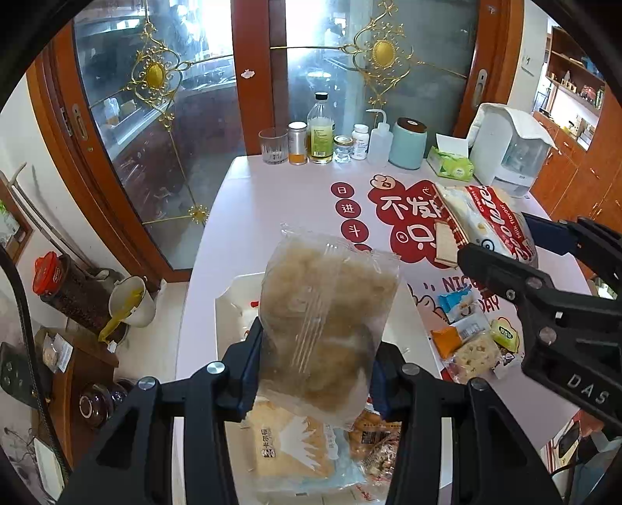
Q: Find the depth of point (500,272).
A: About 8.2 centimeters.
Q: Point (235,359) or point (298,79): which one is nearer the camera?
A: Point (235,359).
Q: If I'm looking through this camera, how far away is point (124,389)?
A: About 70.1 centimeters.
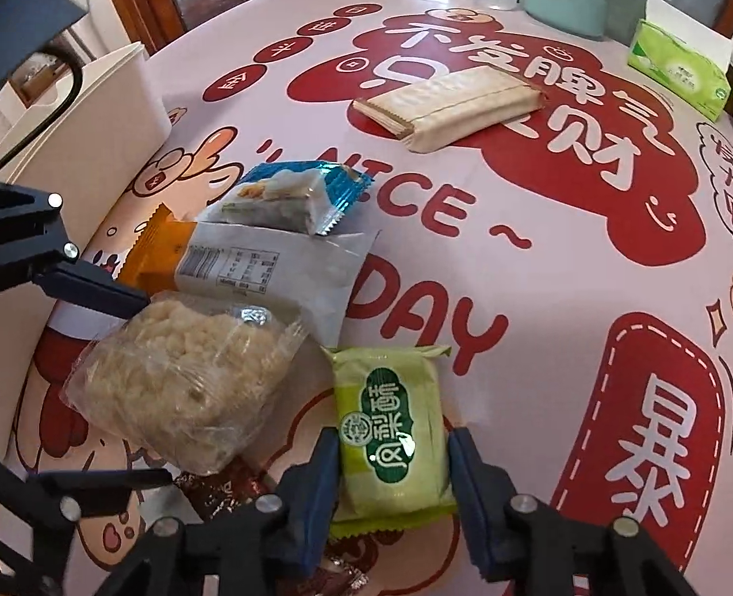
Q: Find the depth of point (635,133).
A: About 19.4 centimeters.
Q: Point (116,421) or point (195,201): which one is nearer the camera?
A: Point (116,421).
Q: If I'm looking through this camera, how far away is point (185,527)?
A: About 6.3 centimeters.
